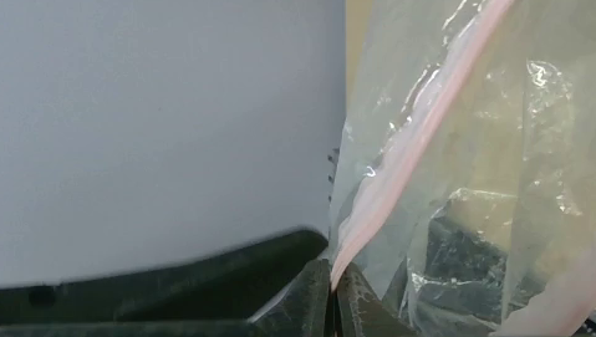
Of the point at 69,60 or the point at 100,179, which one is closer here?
the point at 69,60

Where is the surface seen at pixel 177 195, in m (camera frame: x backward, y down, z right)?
(-0.678, 0.033, -0.146)

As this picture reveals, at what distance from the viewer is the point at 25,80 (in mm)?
580

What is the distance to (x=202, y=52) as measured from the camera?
0.630m

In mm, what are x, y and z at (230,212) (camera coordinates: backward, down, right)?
(-708, 55, -85)

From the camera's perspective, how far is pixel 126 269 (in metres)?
0.687

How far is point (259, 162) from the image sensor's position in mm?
699

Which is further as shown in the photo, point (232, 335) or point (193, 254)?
point (193, 254)

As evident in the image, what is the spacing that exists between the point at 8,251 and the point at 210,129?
261 mm

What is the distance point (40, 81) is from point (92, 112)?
0.198 ft

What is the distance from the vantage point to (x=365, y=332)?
9.2 centimetres

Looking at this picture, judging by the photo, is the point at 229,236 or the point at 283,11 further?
the point at 229,236

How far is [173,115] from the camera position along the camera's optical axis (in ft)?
2.109

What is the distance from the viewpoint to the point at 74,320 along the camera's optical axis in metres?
0.153

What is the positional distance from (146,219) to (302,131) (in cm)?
22.1

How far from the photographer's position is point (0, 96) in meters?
0.578

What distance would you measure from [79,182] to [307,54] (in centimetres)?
30.6

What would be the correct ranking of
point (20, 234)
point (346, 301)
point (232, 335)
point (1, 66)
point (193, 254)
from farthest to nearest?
point (193, 254)
point (20, 234)
point (1, 66)
point (346, 301)
point (232, 335)

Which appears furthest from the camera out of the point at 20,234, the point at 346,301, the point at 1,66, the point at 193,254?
the point at 193,254

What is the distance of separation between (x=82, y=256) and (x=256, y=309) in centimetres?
54.5

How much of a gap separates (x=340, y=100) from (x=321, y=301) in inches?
23.99

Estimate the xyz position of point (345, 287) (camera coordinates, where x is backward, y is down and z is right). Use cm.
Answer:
(-11.9, 2.6, 1.1)

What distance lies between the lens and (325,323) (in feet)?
0.327
